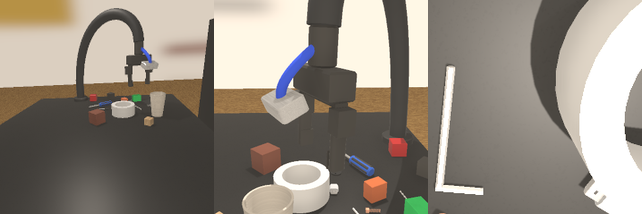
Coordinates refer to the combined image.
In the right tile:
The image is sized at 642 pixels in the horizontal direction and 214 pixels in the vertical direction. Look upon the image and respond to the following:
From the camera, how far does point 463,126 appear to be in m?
0.225

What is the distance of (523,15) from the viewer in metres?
0.211

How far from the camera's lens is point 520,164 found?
0.776ft

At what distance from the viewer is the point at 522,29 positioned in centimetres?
21.3

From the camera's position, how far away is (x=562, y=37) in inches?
8.55

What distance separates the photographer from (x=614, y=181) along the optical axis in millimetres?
191

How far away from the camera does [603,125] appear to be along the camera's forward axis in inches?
7.15

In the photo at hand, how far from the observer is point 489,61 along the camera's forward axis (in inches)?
8.49

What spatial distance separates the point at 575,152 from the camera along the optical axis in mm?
239
